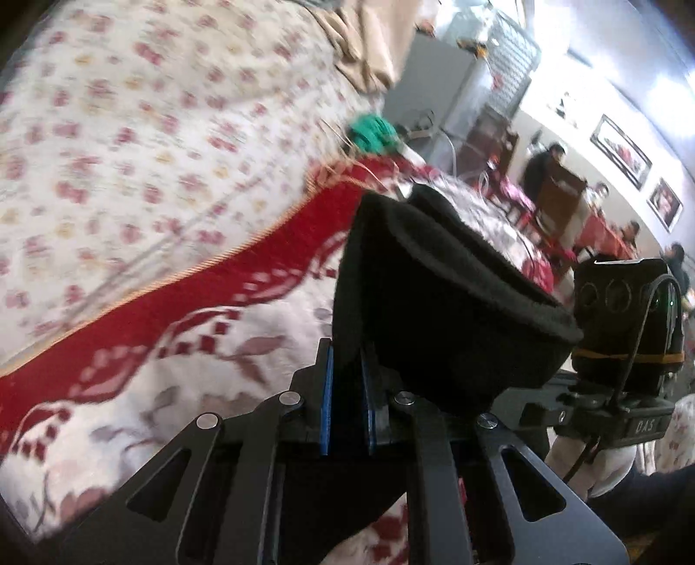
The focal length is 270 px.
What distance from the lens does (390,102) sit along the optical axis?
694 millimetres

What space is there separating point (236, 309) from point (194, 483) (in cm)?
31.1

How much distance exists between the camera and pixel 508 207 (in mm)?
2070

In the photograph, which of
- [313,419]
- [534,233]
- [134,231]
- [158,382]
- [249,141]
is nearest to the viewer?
[313,419]

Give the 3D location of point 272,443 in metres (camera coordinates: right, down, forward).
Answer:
(-0.019, 0.042, 0.061)

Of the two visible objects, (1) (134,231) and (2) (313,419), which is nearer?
(2) (313,419)

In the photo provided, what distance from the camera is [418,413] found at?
0.077 metres

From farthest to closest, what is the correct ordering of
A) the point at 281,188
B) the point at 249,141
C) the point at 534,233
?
the point at 534,233
the point at 281,188
the point at 249,141

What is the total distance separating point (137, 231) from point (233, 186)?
0.171 metres

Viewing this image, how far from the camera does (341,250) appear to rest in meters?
0.465

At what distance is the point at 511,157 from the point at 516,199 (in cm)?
42.3

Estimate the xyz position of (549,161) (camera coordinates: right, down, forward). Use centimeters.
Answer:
(170.8, -102.0, 156.0)

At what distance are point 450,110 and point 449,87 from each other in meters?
0.102

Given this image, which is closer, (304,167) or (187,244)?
(187,244)

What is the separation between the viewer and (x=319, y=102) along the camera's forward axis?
0.486m

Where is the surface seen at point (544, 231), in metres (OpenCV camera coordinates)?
(1.647, -0.438, 1.720)

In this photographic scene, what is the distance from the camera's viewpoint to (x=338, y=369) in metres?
0.110

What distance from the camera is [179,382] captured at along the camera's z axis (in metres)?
0.225

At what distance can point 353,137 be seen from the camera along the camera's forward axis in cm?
58.1

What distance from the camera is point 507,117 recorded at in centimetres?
204.4

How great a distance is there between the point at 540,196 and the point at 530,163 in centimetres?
46.7

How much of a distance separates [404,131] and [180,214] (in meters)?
0.605

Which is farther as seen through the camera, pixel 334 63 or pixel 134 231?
pixel 334 63
